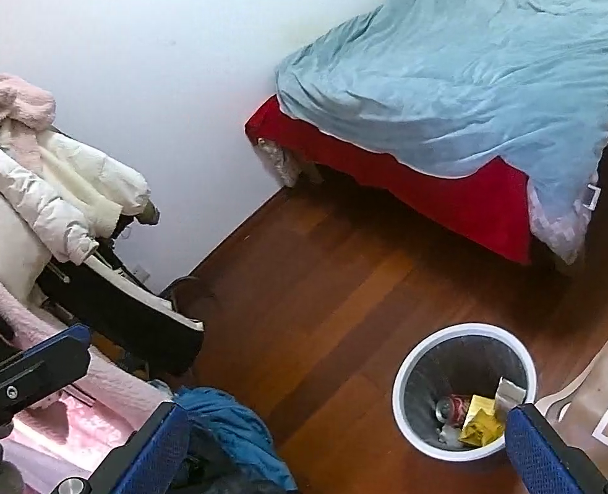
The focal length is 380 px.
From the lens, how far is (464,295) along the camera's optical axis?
100.6 cm

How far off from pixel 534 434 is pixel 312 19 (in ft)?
6.894

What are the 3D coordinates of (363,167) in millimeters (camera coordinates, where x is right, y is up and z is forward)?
(201, 278, 1289)

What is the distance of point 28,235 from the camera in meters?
0.551

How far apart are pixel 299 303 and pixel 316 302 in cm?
7.2

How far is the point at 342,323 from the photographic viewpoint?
3.894 feet

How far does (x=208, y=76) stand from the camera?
163.6cm

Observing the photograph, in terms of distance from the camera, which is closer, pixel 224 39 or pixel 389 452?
pixel 389 452

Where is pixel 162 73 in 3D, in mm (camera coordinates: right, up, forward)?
(-656, 804, 1534)

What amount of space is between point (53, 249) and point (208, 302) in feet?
3.795

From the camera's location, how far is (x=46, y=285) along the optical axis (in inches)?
29.79

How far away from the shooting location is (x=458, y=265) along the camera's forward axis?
109.9cm

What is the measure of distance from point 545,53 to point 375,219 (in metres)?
0.921

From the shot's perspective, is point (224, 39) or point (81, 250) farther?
point (224, 39)

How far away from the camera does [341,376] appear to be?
3.394ft

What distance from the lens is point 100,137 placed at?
1500mm

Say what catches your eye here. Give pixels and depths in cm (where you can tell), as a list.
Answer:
- white waste bin [406,372]: 63.2 cm
- blue duvet [479,63]: 76.3 cm
- yellow wrapper [482,418]: 57.0 cm
- grey crumpled packet [510,391]: 52.3 cm
- rack [21,193]
- blue garment [238,434]: 84.8 cm
